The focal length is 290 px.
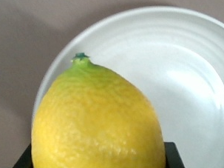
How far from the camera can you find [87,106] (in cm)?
12.4

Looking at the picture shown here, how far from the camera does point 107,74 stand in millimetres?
139

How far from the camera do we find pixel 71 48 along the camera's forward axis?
0.697 feet

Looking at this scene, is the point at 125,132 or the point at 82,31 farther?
the point at 82,31

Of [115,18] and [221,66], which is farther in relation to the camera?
[221,66]

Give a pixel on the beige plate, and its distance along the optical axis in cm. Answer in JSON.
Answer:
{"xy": [208, 87], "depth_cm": 24.2}

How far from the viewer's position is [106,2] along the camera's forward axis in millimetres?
229

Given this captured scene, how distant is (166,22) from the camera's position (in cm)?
22.0

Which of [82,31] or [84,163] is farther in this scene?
[82,31]

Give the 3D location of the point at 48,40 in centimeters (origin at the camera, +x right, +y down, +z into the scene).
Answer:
(-5.2, -3.6, 23.5)

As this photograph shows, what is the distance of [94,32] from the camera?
0.212m

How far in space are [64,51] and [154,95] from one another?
8.4 cm

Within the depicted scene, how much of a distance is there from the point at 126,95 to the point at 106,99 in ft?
0.034

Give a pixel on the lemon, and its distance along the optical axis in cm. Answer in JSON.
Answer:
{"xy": [98, 147], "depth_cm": 11.8}

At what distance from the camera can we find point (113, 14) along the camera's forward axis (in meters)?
0.232

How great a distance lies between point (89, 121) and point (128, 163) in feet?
0.076

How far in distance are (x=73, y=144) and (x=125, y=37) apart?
0.125 m

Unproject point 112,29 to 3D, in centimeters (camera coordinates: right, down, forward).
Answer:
(0.0, -4.2, 21.7)

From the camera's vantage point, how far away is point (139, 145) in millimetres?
122
